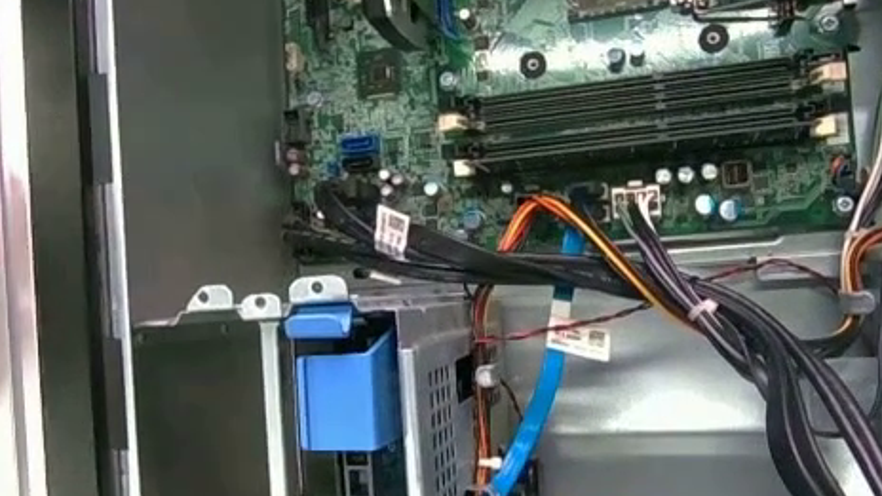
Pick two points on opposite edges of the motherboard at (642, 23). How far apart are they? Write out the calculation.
True span ≈ 24.6 cm
Endpoints: (285, 27), (846, 22)
Apparent span = √((846 - 285)² + (27 - 22)²) = 561 px
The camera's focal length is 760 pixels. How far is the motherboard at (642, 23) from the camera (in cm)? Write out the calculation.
Distance = focal length · true span / apparent span = 760 · 24.6 / 561 = 33.3 cm
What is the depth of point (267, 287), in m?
0.33
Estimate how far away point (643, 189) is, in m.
0.29
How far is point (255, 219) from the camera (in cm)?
32.3
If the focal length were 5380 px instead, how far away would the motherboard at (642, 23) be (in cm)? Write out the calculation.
Distance = focal length · true span / apparent span = 5380 · 24.6 / 561 = 235.9 cm
